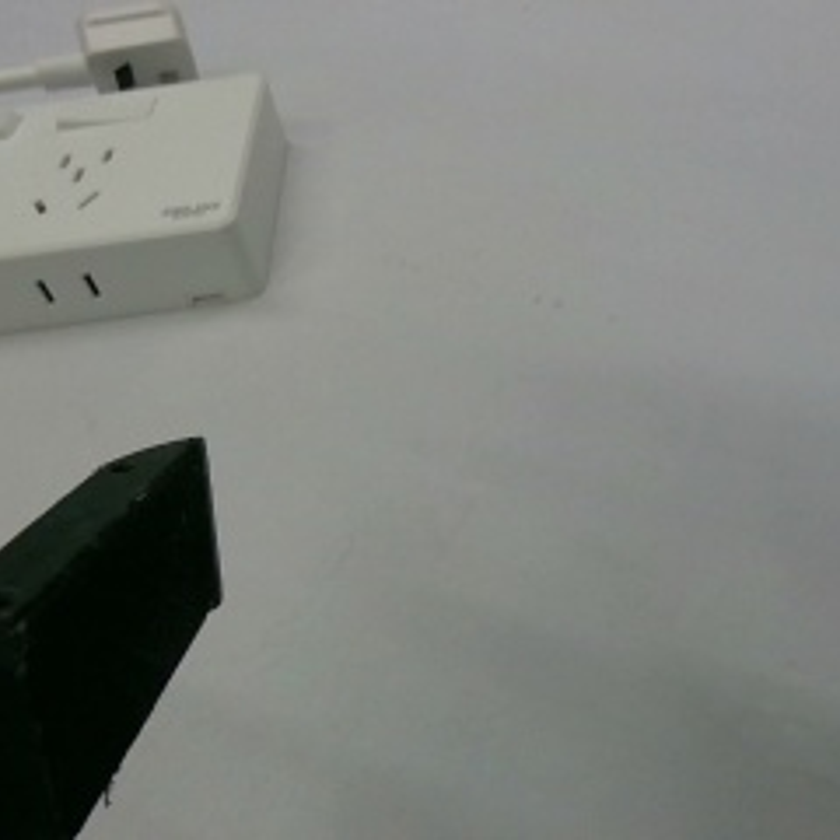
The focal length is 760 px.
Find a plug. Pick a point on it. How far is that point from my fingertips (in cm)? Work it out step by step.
Where the fingertips would meet: at (535, 463), depth ≈ 11.2 cm
Plug: at (134, 40), depth ≈ 25.9 cm
Forward = object depth − fingertip depth = 25.9 − 11.2 = 14.7 cm
Right of the fingertips ≈ -12.5 cm
Down from the fingertips ≈ -13.6 cm
Distance = √(forward² + right² + down²) = √(14.7² + (-12.5)² + (-13.6)²) = 23.6 cm
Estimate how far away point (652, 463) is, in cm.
15.9
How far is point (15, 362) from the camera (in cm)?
20.1
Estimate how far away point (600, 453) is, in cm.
16.2
